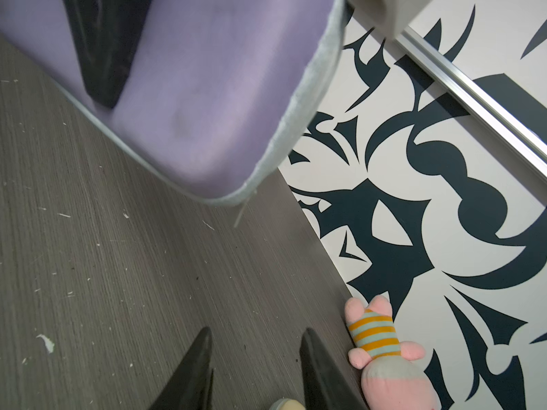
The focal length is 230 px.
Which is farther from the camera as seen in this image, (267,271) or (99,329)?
(267,271)

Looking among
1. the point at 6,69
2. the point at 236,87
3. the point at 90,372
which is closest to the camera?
the point at 236,87

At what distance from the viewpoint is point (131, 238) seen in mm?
259

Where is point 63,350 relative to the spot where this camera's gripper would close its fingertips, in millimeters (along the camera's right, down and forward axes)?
(-162, 55, 79)

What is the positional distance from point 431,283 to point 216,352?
472 millimetres

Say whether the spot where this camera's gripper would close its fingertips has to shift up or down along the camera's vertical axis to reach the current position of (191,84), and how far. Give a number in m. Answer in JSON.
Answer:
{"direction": "up", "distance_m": 0.084}

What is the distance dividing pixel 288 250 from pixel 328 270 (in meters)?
0.129

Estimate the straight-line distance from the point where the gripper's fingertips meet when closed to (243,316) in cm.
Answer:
22.6

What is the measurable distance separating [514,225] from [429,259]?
5.70 inches

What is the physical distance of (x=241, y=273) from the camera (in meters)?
0.340

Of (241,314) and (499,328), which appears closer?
(241,314)

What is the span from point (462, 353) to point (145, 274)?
598 mm

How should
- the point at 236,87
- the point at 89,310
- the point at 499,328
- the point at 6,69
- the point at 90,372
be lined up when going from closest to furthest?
1. the point at 236,87
2. the point at 90,372
3. the point at 89,310
4. the point at 6,69
5. the point at 499,328

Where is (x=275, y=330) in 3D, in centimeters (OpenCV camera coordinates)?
(0.2, 16.5, 32.2)

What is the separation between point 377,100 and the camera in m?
0.562

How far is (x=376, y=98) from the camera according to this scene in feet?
1.848

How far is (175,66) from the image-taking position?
68mm

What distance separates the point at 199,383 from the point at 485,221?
1.885ft

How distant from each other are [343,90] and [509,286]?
51.6cm

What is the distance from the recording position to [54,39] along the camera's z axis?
0.291ft

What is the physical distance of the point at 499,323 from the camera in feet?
1.440

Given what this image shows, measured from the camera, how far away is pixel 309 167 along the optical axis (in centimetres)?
66.8

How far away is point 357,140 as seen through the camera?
0.589m

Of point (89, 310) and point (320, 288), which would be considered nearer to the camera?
point (89, 310)

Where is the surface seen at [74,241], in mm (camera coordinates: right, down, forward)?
(-196, 34, 219)

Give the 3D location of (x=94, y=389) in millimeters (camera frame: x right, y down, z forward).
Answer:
(-140, 134, 173)

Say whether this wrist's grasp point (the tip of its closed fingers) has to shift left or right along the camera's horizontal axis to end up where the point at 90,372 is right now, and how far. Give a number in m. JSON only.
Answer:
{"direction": "left", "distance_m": 0.144}
